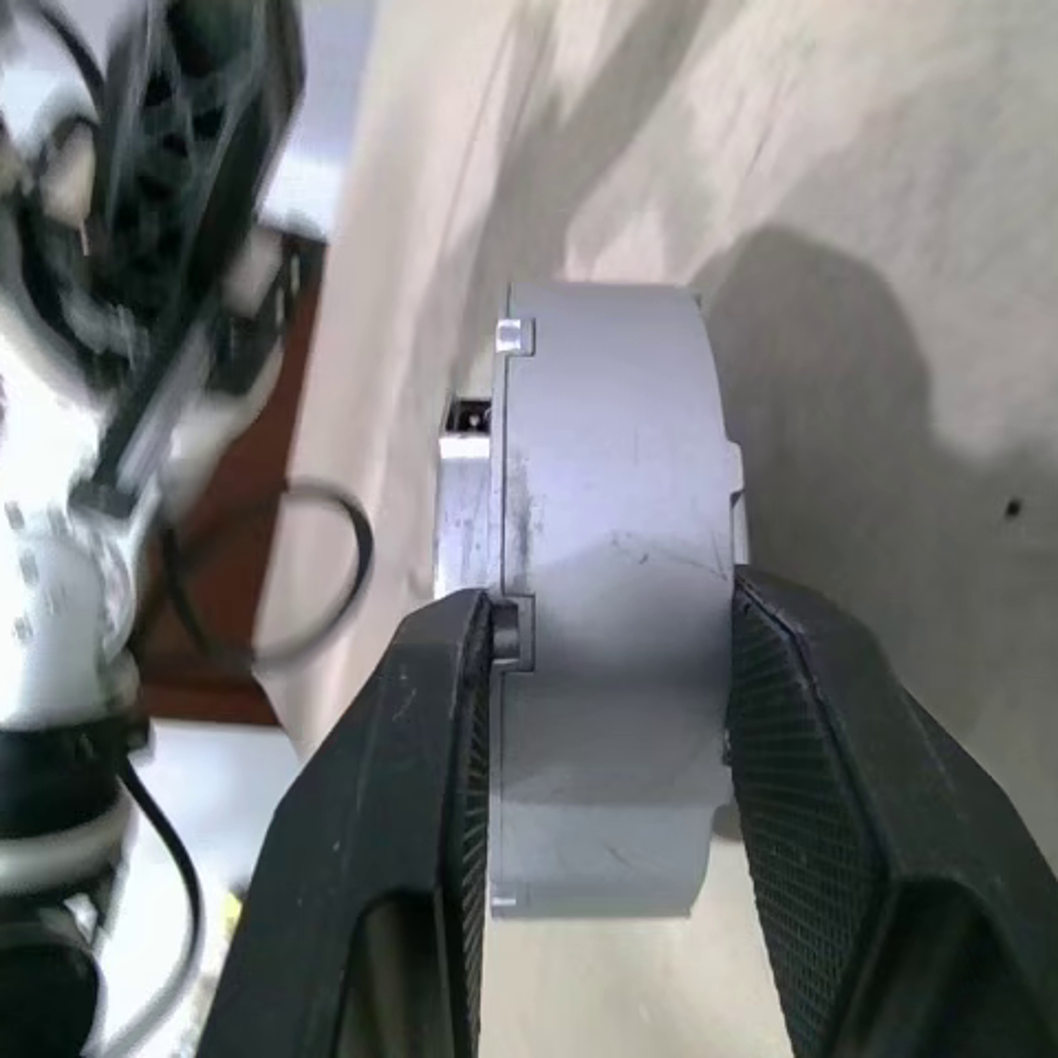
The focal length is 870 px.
1. longest dimension the lid seen at (611,554)
Around 3.2 inches
2. Say the depth of the beige desk seen at (1019,265).
Around 4.1 inches
3. what is distance of the lid seen at (611,554) to the camera
Around 3.6 inches
4. What does the lid seen at (611,554) measure across?
Around 0.9 inches
